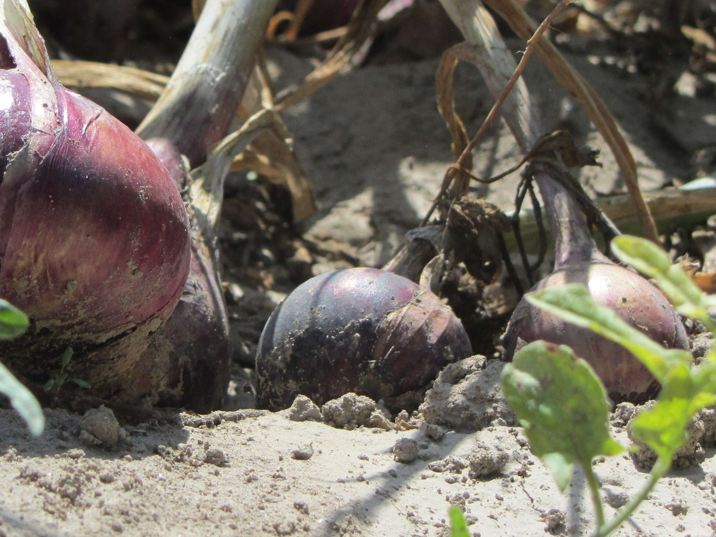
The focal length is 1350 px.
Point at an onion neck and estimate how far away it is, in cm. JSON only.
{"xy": [519, 118], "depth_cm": 35.8}
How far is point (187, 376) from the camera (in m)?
0.314
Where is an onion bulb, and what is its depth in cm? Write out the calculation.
Pixel: (355, 339)
Endpoints: (257, 356), (458, 321)
Apparent size = sqrt((458 - 257)^2 + (356 - 321)^2) = 204 px
Physical size ≈ 4.8 cm
Distance from the camera = focal length * physical size / apparent size = 1350 * 4.8 / 204 = 31.8 cm
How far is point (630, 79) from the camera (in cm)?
52.3
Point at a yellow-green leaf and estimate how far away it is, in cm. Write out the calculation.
Pixel: (559, 407)
Endpoints: (529, 344), (586, 464)
Apparent size = sqrt((586 - 529)^2 + (464 - 344)^2) = 133 px
Physical size ≈ 2.2 cm
Distance from the camera = focal length * physical size / apparent size = 1350 * 2.2 / 133 = 22.3 cm
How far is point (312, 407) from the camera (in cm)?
30.5
